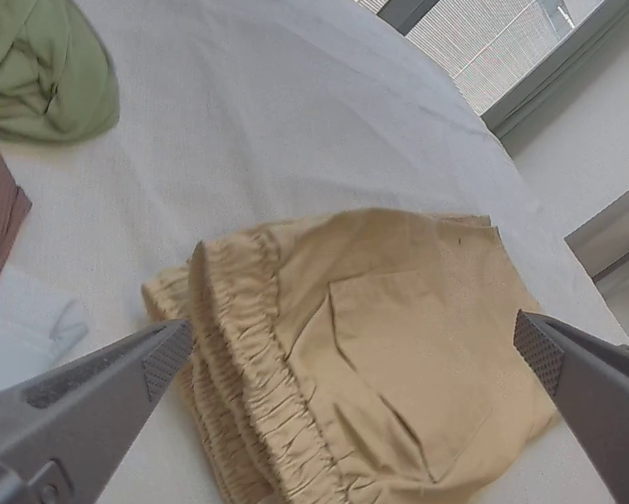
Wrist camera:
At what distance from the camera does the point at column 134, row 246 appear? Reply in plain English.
Looks like 173 millimetres.

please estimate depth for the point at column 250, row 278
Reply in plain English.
Depth: 144 millimetres.

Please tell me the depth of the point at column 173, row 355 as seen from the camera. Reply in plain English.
The depth is 95 millimetres.

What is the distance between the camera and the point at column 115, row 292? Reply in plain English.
Approximately 158 millimetres.

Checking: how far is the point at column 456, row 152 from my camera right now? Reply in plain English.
Around 651 millimetres.

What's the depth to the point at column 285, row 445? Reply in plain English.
Roughly 125 millimetres.

